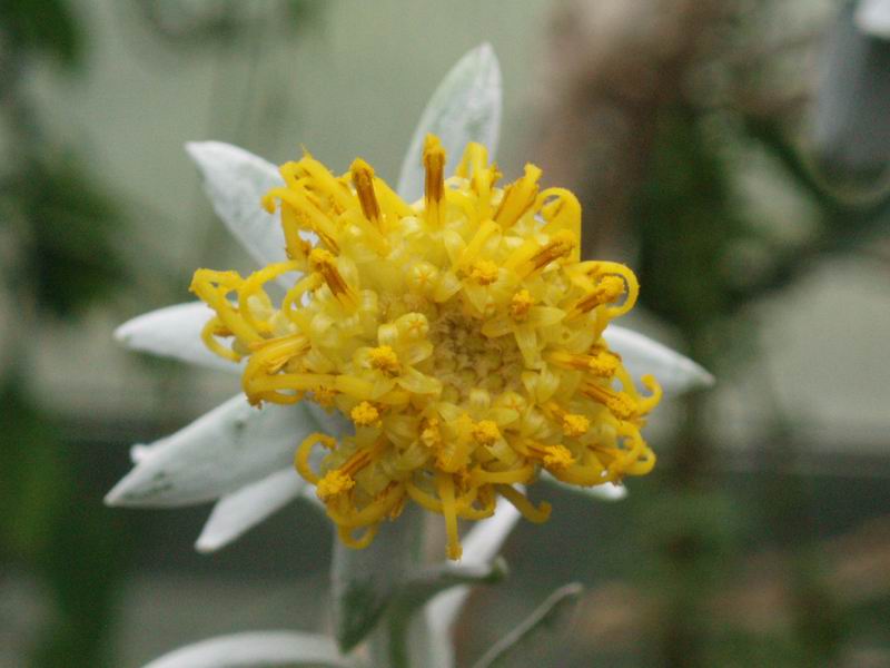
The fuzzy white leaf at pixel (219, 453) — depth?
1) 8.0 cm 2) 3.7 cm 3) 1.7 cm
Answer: 1
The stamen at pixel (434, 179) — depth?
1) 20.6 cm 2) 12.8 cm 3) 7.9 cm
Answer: 3
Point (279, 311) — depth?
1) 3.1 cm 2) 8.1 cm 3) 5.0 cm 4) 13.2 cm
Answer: 2
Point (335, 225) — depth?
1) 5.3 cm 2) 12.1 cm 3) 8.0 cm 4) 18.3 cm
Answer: 3
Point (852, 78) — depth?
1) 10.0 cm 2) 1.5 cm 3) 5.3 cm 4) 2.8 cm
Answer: 1
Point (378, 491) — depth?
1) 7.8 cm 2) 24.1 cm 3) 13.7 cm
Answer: 1
